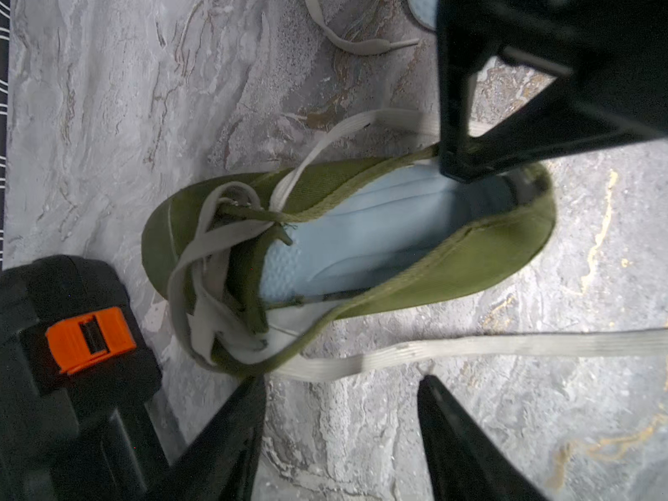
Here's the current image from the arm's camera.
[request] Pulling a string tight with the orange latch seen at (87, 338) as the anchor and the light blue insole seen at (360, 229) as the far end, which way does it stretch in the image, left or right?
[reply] Right
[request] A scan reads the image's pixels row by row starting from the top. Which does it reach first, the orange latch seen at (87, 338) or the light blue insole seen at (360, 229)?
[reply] The light blue insole
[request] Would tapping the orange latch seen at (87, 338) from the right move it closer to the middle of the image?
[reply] No
